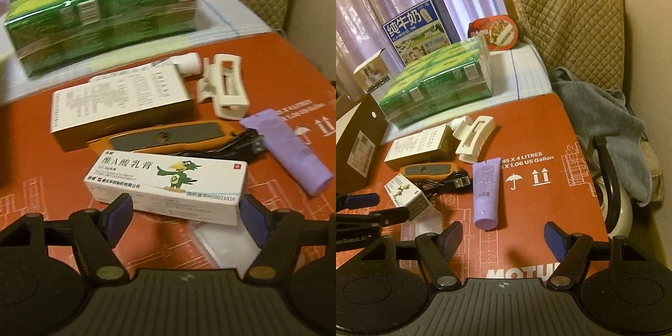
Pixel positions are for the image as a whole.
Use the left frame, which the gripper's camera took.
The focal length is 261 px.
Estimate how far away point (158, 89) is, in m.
0.259
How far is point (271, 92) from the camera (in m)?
0.308
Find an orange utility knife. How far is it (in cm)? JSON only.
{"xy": [165, 137], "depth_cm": 24.4}
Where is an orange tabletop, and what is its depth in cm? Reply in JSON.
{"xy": [31, 171], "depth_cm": 23.6}
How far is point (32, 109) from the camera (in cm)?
28.7
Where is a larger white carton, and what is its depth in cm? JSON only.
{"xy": [122, 104], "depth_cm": 24.5}
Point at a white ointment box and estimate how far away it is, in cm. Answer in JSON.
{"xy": [168, 186], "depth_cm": 18.0}
